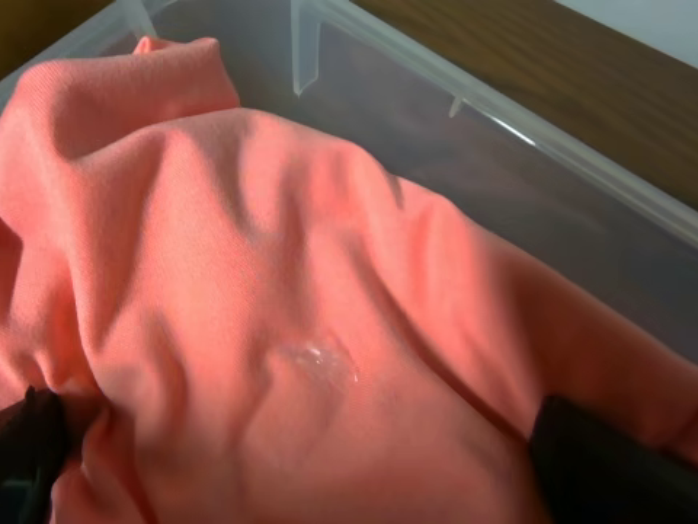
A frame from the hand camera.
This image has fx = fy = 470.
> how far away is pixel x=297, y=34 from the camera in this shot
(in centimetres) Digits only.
28.6
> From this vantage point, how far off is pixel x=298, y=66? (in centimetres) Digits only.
27.6
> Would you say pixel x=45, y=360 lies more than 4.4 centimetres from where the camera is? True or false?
true
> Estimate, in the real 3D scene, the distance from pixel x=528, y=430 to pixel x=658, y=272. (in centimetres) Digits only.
17.7
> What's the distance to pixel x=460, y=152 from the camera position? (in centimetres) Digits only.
25.4
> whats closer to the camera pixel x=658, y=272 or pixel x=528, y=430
pixel x=528, y=430
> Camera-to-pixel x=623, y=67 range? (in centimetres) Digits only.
27.9
